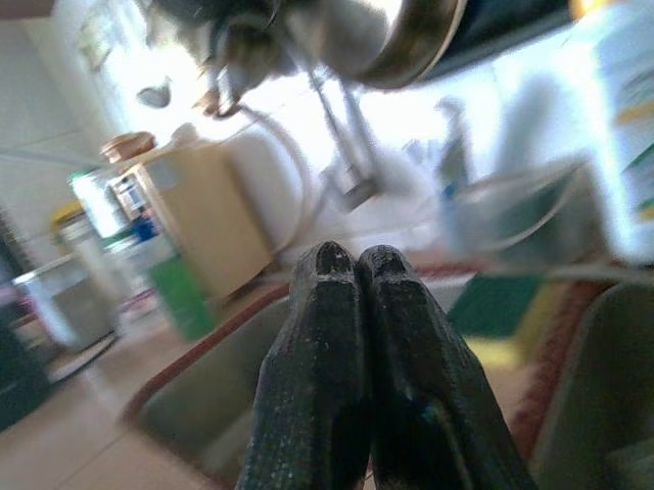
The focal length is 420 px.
Distance of point (506, 284) from the lens, in cm? Spell it out. Thirty-five centimetres
Taking depth into account, what's the distance between point (562, 368) and point (308, 118), in cm? Spell it out. Forty-eight centimetres
Measure point (441, 154) to point (231, 30), straight line. Measure in cm. Spell it out. Thirty centimetres
